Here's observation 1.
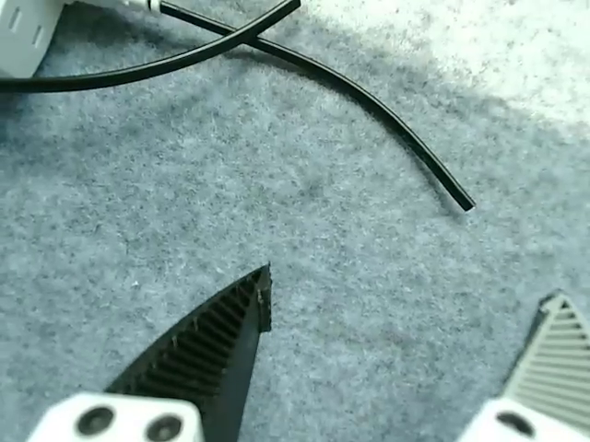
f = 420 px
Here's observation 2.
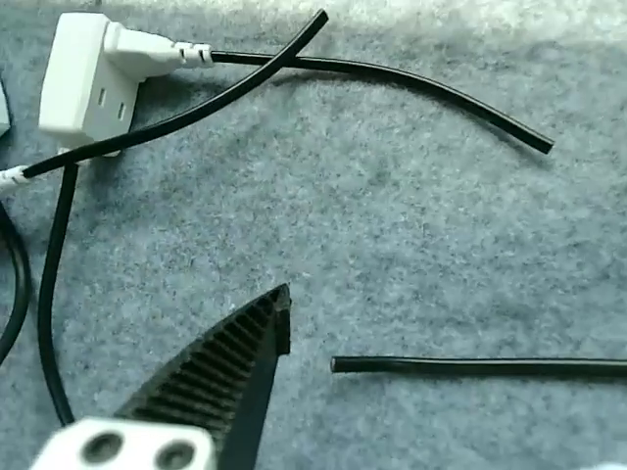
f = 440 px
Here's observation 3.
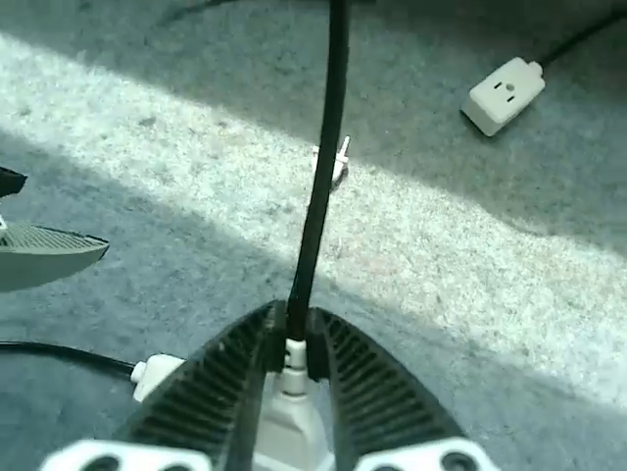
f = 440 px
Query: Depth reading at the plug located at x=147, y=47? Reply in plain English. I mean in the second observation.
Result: Looking through the camera, the plug located at x=147, y=47 is about 16.5 cm away.
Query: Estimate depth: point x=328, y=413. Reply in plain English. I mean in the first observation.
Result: Judging by eye, point x=328, y=413 is 15.0 cm from the camera.
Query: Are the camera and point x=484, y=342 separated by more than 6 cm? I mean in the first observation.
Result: yes
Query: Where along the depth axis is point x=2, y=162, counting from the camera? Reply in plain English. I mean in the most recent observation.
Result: Point x=2, y=162 is at a depth of 29.6 cm.
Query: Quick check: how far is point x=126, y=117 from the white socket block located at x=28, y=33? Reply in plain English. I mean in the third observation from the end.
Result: The distance of point x=126, y=117 from the white socket block located at x=28, y=33 is about 3.9 cm.
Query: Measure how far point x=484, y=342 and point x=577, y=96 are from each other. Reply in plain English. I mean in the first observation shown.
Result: The actual distance between point x=484, y=342 and point x=577, y=96 is close to 9.4 cm.
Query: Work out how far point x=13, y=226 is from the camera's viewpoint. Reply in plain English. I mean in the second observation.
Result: Point x=13, y=226 appears at a camera distance of 19.1 cm.
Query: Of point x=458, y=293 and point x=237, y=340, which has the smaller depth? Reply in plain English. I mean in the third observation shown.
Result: Comparing point x=458, y=293 and point x=237, y=340, the smaller distance from the camera belongs to point x=237, y=340.
